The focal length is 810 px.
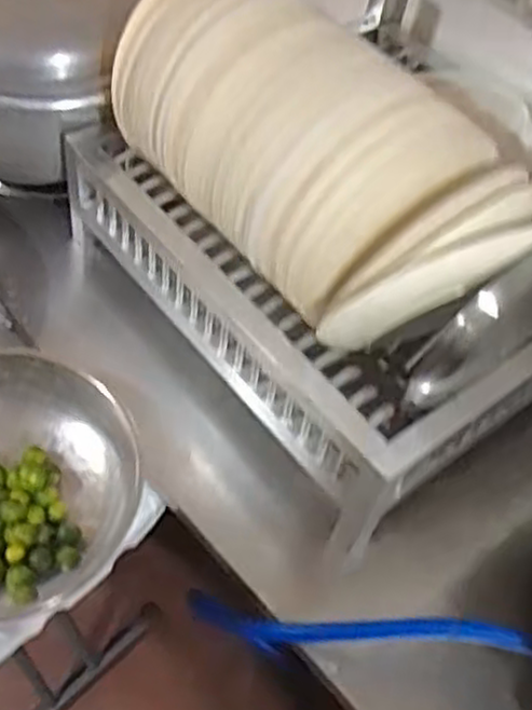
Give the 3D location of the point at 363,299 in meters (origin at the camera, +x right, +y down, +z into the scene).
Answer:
(0.078, -0.045, 0.666)

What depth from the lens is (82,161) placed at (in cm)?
87.8

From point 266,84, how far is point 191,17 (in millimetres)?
111

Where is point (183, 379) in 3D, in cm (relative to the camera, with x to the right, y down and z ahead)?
(-9.6, 2.8, 94.3)

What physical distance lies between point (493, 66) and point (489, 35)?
0.31 meters

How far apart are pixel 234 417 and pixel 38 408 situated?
0.22 metres

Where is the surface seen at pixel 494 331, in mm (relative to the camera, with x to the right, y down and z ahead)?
(210, -21, 764)

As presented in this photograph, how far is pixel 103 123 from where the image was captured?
92.6cm

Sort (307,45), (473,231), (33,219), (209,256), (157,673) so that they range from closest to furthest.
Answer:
(473,231) < (307,45) < (209,256) < (33,219) < (157,673)

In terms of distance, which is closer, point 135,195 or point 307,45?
point 307,45

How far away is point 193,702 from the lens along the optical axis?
1.35 metres

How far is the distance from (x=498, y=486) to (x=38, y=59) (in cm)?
67.7

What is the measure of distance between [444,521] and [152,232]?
44.8 centimetres

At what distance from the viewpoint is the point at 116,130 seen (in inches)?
35.63

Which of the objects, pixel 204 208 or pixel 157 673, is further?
pixel 157 673

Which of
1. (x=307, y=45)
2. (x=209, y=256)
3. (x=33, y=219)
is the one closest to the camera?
(x=307, y=45)

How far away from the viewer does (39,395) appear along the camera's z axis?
89.1 centimetres

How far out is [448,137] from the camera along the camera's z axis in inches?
27.10

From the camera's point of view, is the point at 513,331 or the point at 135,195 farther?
the point at 135,195

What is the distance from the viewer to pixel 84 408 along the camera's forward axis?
0.86m

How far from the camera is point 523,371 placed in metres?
0.78

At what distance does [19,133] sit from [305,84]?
0.36 m

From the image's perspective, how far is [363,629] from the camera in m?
0.71
